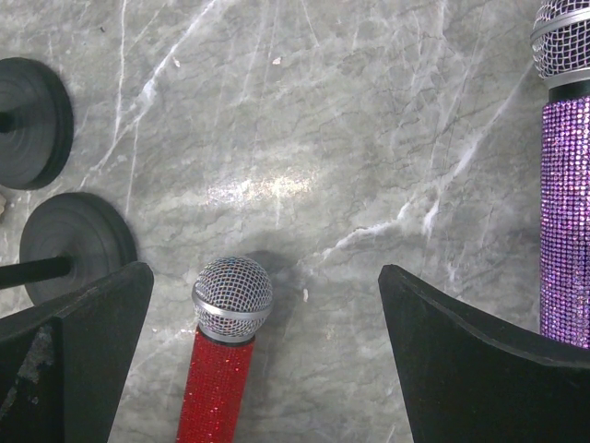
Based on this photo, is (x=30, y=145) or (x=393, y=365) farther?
(x=30, y=145)

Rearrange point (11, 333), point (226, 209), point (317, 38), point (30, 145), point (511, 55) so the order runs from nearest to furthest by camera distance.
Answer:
1. point (11, 333)
2. point (511, 55)
3. point (317, 38)
4. point (226, 209)
5. point (30, 145)

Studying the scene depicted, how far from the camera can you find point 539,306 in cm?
22.5

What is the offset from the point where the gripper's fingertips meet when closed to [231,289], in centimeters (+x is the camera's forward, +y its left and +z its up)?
(8.3, 2.5, -2.1)

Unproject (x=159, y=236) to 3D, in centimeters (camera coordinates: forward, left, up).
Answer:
(30.0, 10.3, -1.2)

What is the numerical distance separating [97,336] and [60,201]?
24.7 centimetres

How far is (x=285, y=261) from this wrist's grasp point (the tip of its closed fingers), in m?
0.122

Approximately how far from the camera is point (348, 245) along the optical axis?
25.6 centimetres

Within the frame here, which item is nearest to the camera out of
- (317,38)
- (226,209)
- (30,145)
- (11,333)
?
(11,333)

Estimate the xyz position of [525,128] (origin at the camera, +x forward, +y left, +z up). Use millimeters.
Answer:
(219, -124, 50)

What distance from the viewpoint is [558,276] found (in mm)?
196

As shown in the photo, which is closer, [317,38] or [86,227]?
[317,38]

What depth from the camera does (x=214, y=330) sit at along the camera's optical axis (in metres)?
0.239

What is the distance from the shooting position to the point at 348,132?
0.817 feet

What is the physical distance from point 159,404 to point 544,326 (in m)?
0.275

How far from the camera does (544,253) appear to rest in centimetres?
20.2

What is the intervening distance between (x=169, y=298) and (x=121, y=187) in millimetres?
94

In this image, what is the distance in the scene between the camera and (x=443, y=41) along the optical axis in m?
0.228

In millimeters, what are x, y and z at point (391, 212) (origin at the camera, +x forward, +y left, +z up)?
(246, -58, 5)

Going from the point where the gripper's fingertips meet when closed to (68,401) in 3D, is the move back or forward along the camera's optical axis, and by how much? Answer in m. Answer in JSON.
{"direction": "back", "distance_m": 0.058}

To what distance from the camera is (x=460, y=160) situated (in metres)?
0.231

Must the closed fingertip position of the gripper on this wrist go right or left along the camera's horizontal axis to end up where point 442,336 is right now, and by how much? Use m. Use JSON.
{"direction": "right", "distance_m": 0.046}

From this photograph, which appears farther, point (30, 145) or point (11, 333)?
point (30, 145)

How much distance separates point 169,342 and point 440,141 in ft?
0.789

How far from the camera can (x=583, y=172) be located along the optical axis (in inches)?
7.16

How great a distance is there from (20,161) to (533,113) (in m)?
0.367

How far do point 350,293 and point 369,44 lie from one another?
15.3 centimetres
